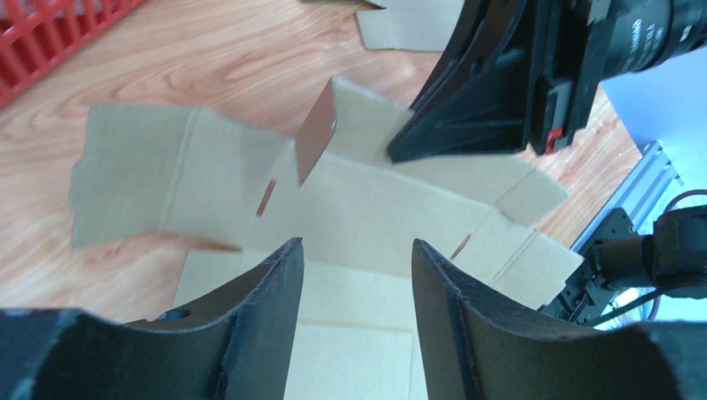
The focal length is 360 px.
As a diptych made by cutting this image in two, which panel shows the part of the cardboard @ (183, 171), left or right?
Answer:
Left
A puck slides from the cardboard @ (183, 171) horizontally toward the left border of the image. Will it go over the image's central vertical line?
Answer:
No
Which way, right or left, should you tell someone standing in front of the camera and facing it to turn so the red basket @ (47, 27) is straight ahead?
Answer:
Right
